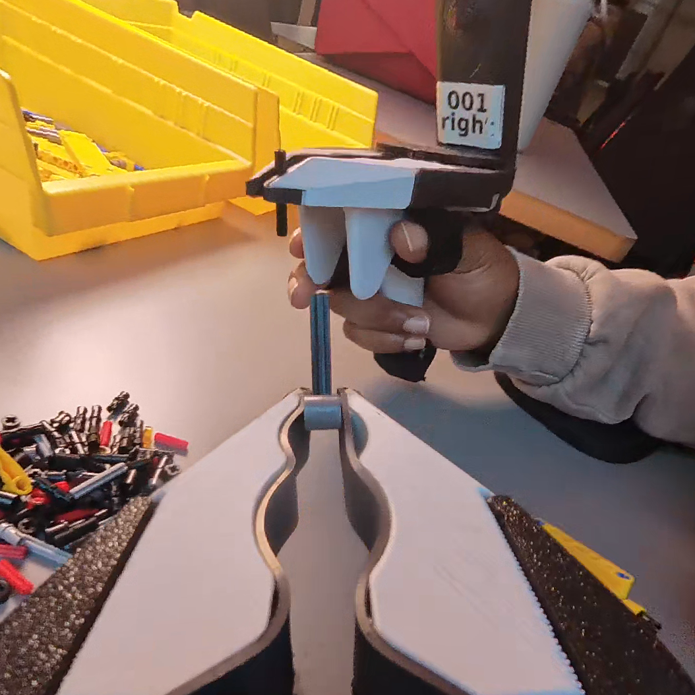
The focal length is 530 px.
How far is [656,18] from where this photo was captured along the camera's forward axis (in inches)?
221.12

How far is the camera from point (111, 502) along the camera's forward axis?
20.5 centimetres

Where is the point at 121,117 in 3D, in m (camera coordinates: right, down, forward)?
(-0.202, -0.193, 0.517)

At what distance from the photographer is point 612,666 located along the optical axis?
0.203 feet

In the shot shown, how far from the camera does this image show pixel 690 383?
1.164ft

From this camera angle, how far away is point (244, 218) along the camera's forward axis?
0.518 meters

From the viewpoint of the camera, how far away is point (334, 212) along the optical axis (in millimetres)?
271

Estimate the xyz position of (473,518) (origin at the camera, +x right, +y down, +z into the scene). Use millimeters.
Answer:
(22, 31, 88)

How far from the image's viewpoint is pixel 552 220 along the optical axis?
2.277 ft

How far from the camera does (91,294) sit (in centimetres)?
33.8

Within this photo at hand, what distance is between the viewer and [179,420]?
0.268 m

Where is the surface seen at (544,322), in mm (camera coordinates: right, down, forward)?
(118, -10, 333)
